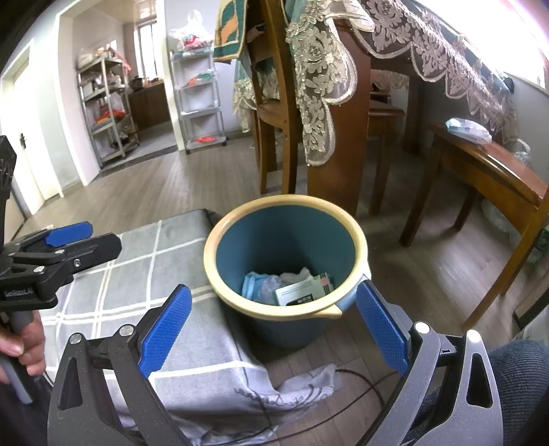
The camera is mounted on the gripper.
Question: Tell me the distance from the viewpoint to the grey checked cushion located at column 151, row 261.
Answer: 35.7 centimeters

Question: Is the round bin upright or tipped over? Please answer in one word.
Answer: Upright

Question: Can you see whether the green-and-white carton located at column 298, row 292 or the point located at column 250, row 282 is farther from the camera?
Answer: The point located at column 250, row 282

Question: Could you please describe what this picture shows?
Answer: A gripper with blue pads reaches towards a round bin on a wood-look floor, with checked fabric beside it, a lace-draped table and wooden chairs behind it, and metal shelves further back.

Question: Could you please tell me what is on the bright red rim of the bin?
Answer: The bin's rim is actually cream or pale yellow, not bright red.

